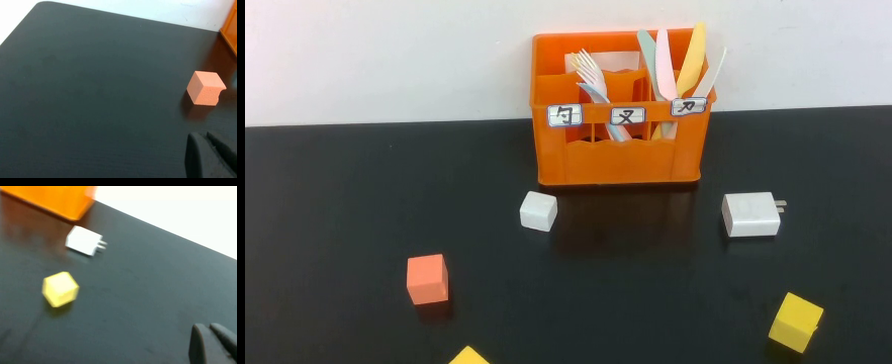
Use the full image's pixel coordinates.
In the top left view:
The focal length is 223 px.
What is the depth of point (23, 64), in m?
0.35
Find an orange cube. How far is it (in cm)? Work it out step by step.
Pixel: (205, 88)
Opposite edges: (187, 86), (222, 90)
Span in the image = √((222 − 187)² + (90 − 86)²) = 35 px
True span ≈ 5.1 cm
Distance = focal length × true span / span in the image = 223 × 5.1 / 35 = 32.5 cm
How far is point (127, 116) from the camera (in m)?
0.30
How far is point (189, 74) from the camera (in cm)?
40.3
